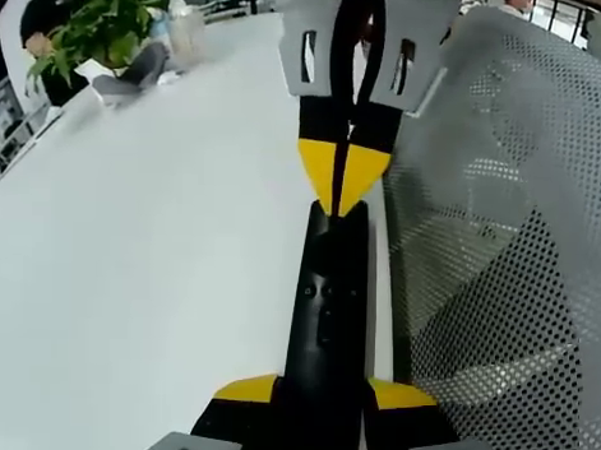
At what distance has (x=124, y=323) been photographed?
0.479 feet

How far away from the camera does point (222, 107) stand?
0.311 m

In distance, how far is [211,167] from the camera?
0.763ft

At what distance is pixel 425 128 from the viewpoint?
0.596 feet

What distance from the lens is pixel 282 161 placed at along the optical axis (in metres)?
0.227

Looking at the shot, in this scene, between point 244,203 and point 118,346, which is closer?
point 118,346

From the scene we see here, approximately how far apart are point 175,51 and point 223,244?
0.514 meters

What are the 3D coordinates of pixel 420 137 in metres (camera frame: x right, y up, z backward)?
(0.091, 0.070, -0.186)

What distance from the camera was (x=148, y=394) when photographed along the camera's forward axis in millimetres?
117

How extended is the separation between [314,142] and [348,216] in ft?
0.164

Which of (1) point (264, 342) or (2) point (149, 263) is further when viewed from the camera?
(2) point (149, 263)

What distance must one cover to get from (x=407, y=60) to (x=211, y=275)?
16.2 cm

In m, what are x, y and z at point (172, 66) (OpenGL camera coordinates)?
(-0.286, 0.348, -0.469)

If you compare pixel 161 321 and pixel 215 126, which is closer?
pixel 161 321

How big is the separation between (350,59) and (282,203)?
112 millimetres

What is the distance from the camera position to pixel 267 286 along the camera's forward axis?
0.156 meters

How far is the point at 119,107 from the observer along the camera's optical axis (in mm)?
412
